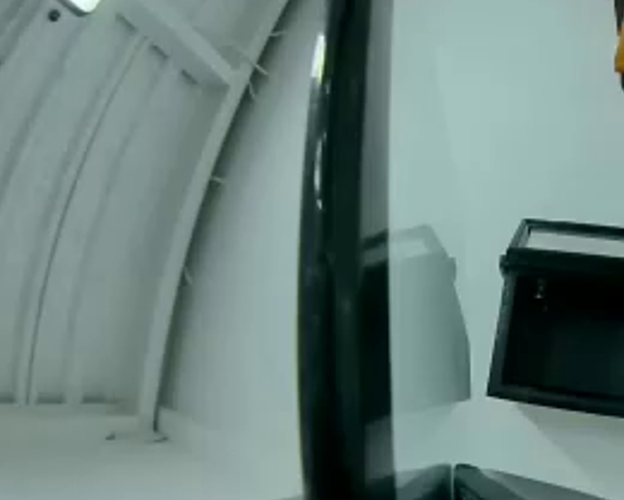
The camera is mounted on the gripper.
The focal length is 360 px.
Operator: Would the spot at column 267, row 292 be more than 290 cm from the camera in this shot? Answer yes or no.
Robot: No.
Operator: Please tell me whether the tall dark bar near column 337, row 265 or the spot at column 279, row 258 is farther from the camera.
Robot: spot at column 279, row 258
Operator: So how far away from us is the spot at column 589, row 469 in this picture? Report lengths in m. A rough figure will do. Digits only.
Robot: 0.84
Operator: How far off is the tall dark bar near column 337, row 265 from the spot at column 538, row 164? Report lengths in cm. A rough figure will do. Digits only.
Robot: 148
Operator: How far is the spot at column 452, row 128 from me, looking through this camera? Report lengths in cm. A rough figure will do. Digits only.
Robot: 147
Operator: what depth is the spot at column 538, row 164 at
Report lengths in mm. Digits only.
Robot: 1213
